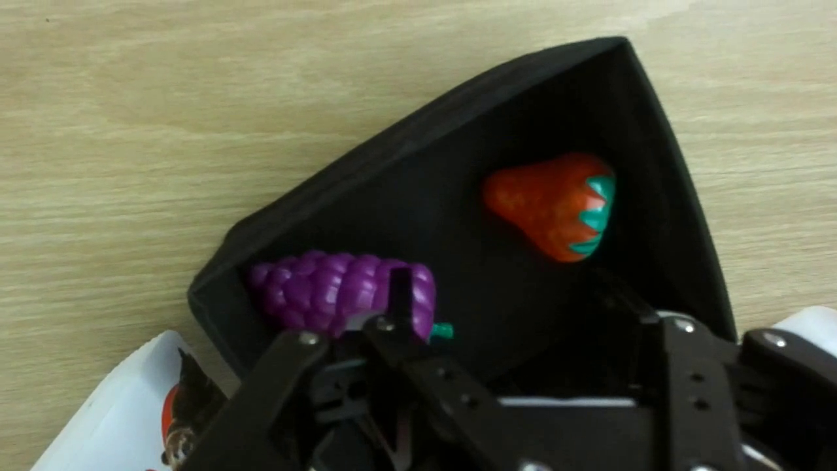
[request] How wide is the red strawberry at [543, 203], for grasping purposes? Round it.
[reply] Best guess: 4cm.
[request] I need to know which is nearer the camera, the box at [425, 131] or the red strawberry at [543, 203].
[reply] The box is nearer the lens.
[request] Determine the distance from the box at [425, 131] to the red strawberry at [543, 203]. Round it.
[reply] About 6cm, straight-line.
